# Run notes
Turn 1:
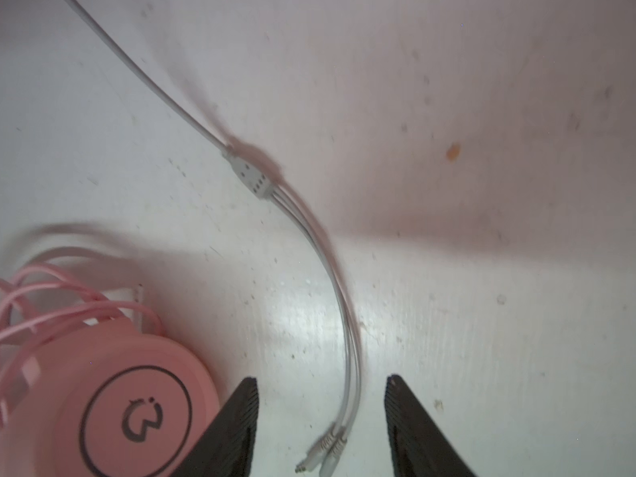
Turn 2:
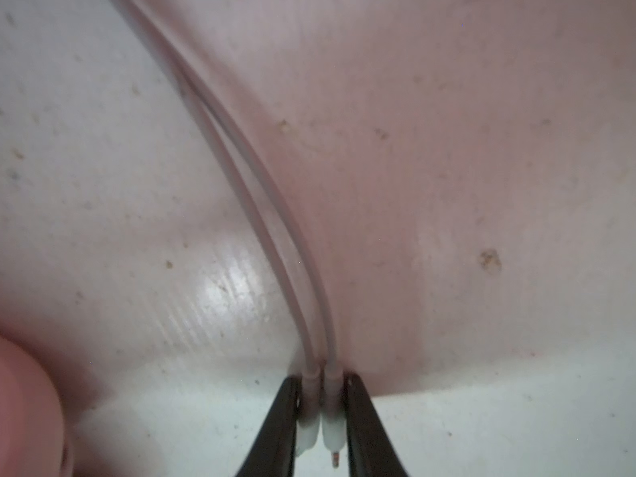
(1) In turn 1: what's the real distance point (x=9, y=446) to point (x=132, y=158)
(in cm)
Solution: About 14.2 centimetres.
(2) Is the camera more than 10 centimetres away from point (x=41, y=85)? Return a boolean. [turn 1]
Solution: true
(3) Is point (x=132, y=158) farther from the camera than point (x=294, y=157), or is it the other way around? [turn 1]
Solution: Point (x=132, y=158) is further away.
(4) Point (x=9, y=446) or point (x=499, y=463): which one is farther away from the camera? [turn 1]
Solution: I think point (x=499, y=463).
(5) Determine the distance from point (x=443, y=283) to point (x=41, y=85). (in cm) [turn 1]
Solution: Roughly 27.8 centimetres in a straight line.
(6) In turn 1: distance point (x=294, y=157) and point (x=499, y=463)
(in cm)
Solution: That's roughly 20.7 centimetres.
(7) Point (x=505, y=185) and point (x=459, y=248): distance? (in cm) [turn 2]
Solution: approx 1.8 centimetres
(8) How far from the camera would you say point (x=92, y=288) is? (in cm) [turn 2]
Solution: I'd estimate 8.5 centimetres.
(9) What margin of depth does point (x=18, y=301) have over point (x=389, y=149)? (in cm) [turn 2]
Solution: Roughly 2.4 centimetres.
